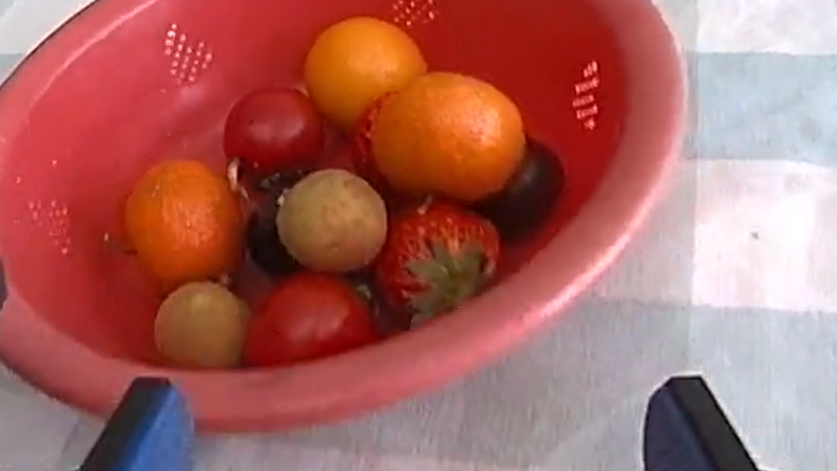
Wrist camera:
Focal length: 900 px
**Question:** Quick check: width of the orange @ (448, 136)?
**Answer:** 38 millimeters wide.

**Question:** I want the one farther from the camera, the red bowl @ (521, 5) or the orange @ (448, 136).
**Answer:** the red bowl

